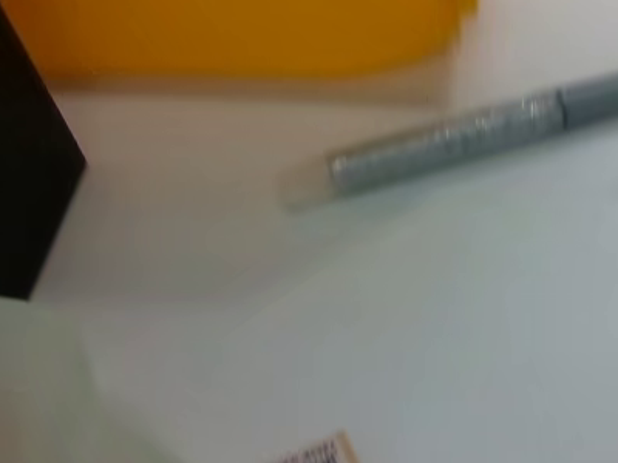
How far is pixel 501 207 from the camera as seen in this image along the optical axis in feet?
1.023

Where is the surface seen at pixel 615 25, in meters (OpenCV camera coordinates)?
(0.113, -0.076, 0.348)

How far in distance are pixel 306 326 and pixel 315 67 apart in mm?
103

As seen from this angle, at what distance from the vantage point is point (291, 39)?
1.094ft

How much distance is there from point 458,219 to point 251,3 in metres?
0.101

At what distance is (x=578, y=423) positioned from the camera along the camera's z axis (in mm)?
269

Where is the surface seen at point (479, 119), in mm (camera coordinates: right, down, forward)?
(57, -38, 317)

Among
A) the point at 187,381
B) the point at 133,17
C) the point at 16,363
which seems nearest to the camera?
the point at 16,363

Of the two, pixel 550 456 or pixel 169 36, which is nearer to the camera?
pixel 550 456

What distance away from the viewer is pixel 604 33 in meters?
0.347

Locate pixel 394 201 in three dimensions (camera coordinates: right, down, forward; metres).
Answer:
(0.029, -0.010, 0.319)

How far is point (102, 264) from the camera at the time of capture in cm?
32.2

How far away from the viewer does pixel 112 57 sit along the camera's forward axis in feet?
1.170

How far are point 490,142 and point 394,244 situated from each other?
0.048 m

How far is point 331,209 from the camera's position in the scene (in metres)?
0.321

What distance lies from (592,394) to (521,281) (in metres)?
0.042

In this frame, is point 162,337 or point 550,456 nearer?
point 550,456

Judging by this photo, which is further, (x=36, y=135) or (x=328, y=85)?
(x=328, y=85)

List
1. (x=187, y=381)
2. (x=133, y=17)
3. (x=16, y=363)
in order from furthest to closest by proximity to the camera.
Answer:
(x=133, y=17), (x=187, y=381), (x=16, y=363)

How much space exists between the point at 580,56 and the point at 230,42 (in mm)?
126

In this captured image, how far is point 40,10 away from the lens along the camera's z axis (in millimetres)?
337

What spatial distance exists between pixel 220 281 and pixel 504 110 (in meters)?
0.111

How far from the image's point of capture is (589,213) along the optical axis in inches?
12.04
